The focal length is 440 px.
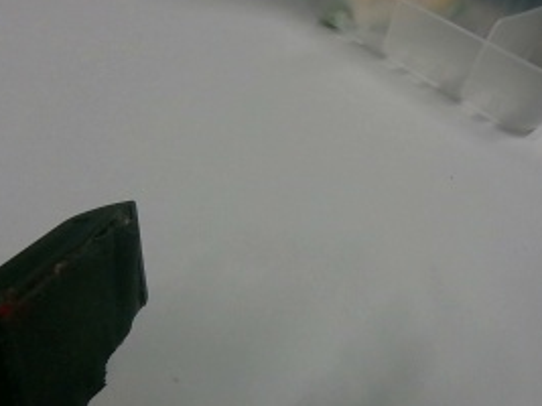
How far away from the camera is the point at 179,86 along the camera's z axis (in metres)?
0.29

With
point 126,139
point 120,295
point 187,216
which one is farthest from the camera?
point 126,139

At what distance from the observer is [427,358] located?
0.17 meters

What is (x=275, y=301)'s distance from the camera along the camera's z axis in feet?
0.60

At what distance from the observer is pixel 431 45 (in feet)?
1.03

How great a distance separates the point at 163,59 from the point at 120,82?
0.127ft

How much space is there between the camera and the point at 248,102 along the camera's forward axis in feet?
0.93

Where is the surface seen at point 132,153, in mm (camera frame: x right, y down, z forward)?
(-70, -26, 236)

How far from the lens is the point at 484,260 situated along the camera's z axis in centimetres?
21.1

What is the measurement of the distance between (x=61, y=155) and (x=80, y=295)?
177 millimetres

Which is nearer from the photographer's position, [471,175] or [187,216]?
[187,216]

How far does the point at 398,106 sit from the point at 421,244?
129mm

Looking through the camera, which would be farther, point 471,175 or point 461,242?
point 471,175

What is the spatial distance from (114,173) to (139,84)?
0.08 m

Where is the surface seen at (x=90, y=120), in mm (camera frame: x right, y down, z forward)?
(-97, -45, 251)

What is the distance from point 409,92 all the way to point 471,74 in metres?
0.05

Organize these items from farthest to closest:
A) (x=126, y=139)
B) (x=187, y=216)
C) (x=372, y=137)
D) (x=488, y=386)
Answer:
(x=372, y=137) → (x=126, y=139) → (x=187, y=216) → (x=488, y=386)

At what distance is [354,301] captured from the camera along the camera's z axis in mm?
186

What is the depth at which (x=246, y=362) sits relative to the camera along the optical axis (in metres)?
0.16

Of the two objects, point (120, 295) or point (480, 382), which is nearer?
point (120, 295)

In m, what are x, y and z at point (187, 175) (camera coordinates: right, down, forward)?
(-0.041, -0.014, 0.229)

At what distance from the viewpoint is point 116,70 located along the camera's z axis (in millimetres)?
290

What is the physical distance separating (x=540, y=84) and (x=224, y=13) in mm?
252
